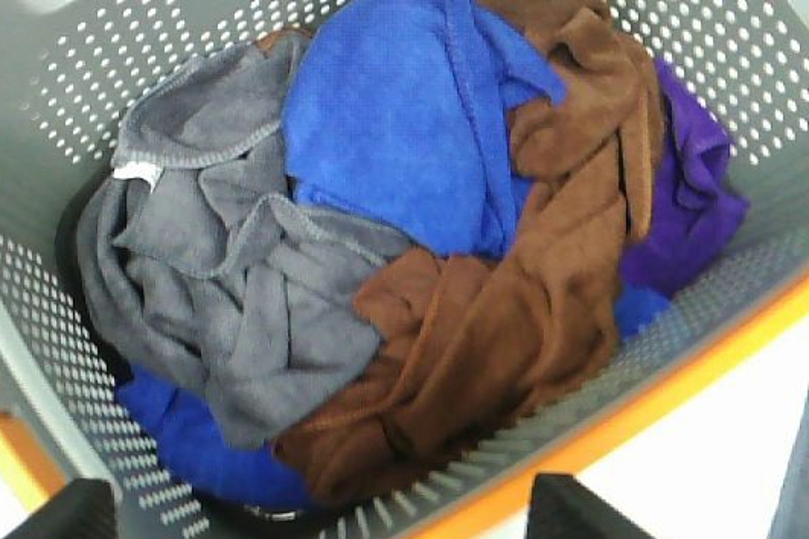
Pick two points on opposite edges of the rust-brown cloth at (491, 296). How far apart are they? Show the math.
Real span ≈ 25.4 cm
Edge pixels: (401, 487), (617, 32)
Span in the image = √((617 − 401)² + (487 − 32)²) = 504 px
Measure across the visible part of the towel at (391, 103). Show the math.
Real span ≈ 11.6 cm
Edge pixels: (299, 69), (506, 146)
Span in the image = √((506 − 299)² + (146 − 69)²) = 221 px
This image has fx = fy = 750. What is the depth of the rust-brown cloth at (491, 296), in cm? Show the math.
Depth = focal length × real span / span in the image = 750 × 25.4 / 504 = 37.8 cm
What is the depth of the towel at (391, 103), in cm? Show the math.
Depth = focal length × real span / span in the image = 750 × 11.6 / 221 = 39.4 cm
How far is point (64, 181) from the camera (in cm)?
40.8
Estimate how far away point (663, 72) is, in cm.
41.0
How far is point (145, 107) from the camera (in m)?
0.395
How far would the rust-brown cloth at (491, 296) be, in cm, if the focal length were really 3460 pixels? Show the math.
Depth = focal length × real span / span in the image = 3460 × 25.4 / 504 = 174.4 cm
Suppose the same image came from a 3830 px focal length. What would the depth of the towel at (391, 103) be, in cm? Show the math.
Depth = focal length × real span / span in the image = 3830 × 11.6 / 221 = 201.0 cm
